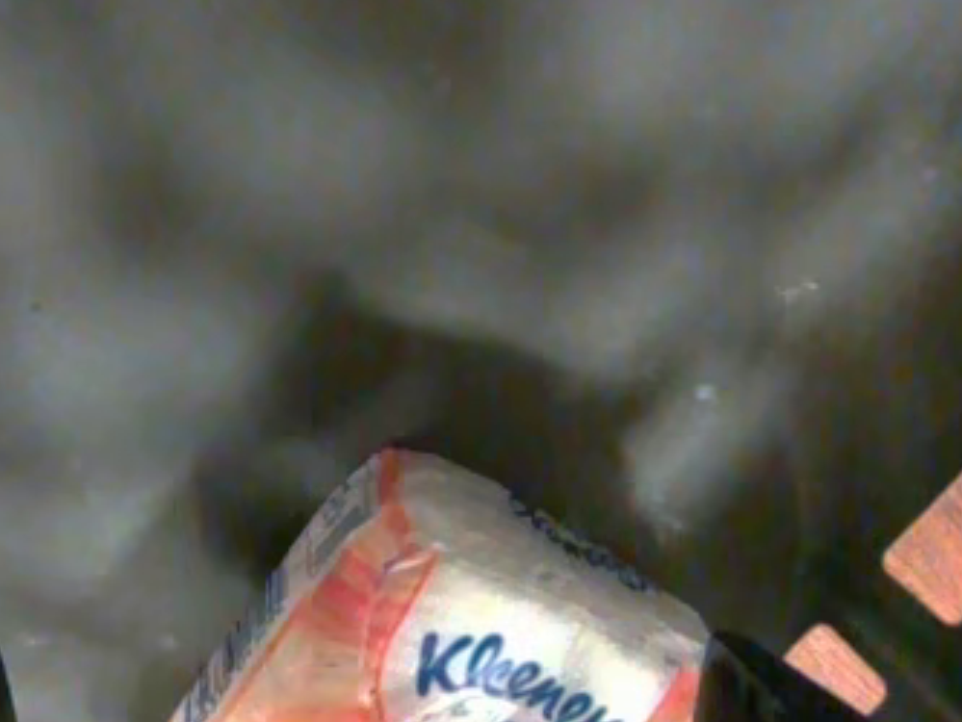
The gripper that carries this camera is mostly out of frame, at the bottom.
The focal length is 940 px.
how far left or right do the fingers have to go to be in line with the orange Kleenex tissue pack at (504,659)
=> Roughly 0.018 m to the right.
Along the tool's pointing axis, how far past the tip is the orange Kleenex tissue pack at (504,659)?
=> Around 0.015 m to go.
